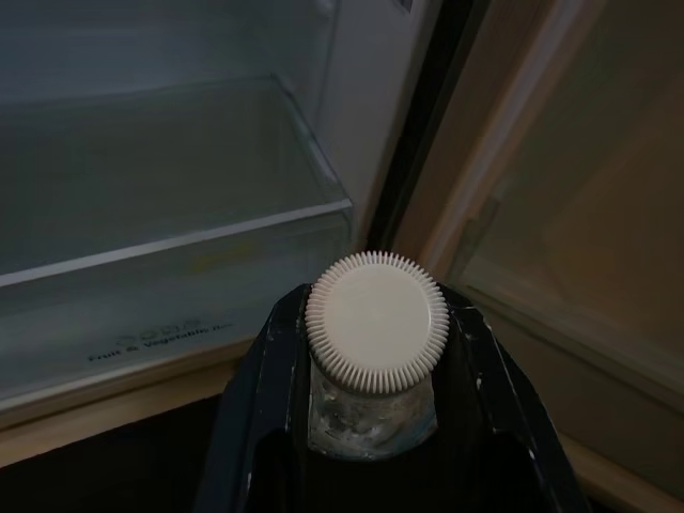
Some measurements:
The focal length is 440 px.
* **the white cap aperture needed (inches):** 1
* **measured depth of the white cap (inches):** 3
